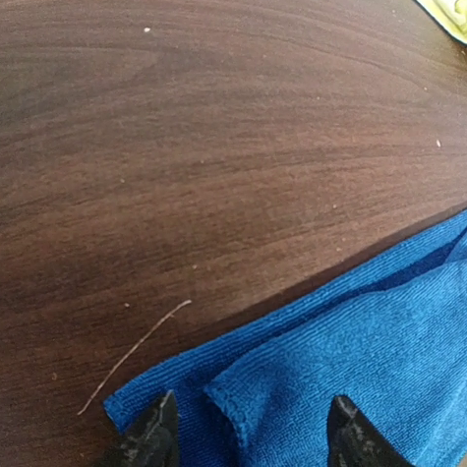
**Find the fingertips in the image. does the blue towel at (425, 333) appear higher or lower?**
higher

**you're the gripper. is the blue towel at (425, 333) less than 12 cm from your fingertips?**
yep

